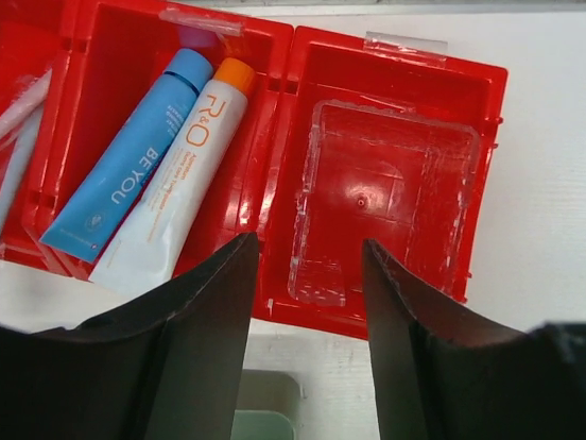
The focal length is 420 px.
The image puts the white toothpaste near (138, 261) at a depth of 0.261 meters.
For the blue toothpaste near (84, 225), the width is 0.030 meters.
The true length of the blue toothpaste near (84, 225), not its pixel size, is 0.151 meters.
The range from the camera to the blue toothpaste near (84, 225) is 0.247 meters.
